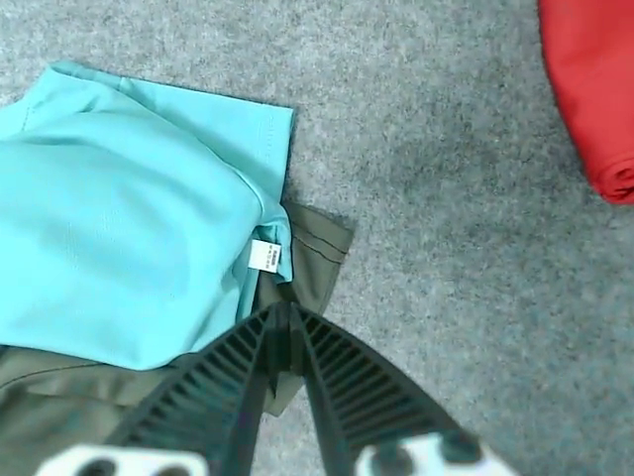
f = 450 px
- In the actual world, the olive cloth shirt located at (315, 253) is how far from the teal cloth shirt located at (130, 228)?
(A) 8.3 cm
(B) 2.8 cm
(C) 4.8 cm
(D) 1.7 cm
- A
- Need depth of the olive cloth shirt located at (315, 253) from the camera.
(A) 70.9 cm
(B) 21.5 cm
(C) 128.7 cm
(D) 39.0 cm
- B
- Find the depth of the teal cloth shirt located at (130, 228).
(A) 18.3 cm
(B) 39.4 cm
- A
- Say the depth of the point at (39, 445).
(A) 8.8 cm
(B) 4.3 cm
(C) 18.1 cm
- C
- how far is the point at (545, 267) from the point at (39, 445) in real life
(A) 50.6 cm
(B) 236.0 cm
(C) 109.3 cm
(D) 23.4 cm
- D
